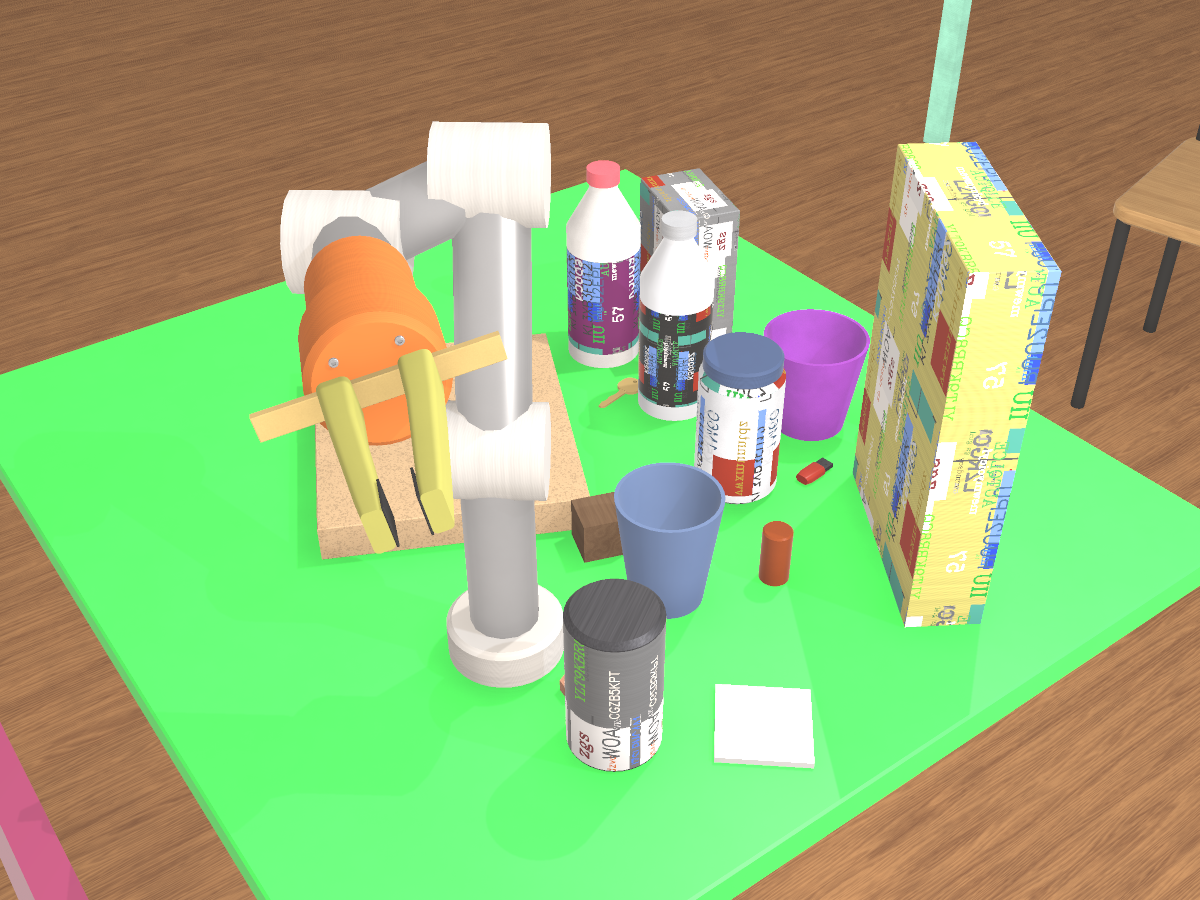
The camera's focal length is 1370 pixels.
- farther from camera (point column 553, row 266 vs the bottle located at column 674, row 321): point column 553, row 266
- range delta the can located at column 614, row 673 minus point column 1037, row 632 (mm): -166
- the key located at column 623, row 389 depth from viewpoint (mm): 1275
